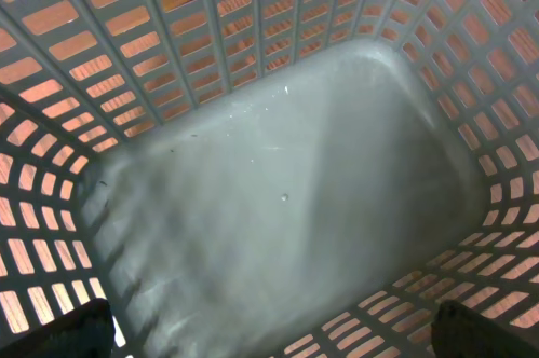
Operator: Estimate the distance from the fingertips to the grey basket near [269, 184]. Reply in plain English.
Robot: It's 215 mm.
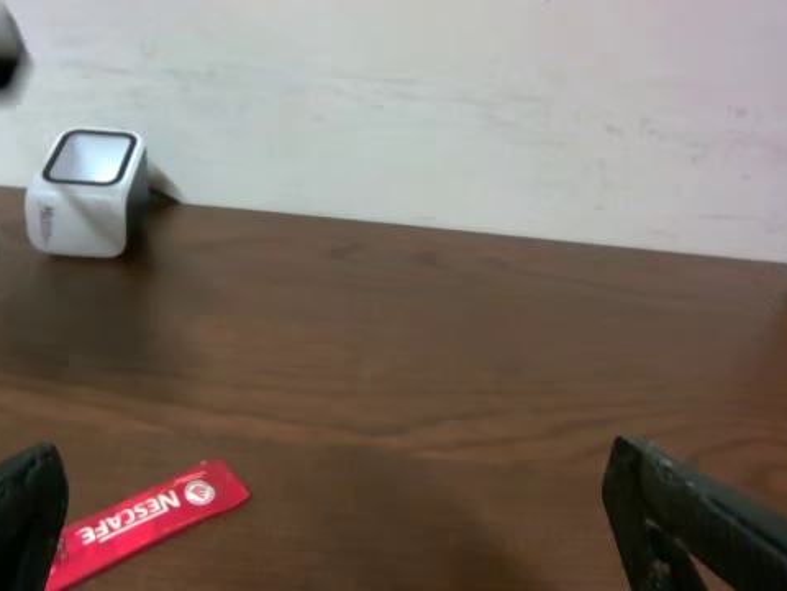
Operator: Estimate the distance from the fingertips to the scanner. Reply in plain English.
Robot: It's 433 mm.
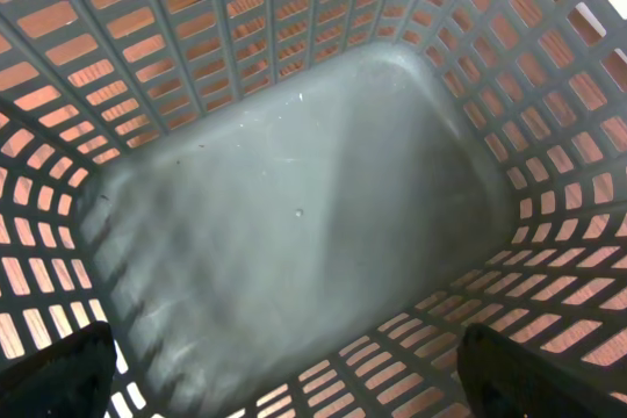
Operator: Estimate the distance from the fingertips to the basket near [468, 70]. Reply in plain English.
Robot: It's 315 mm.
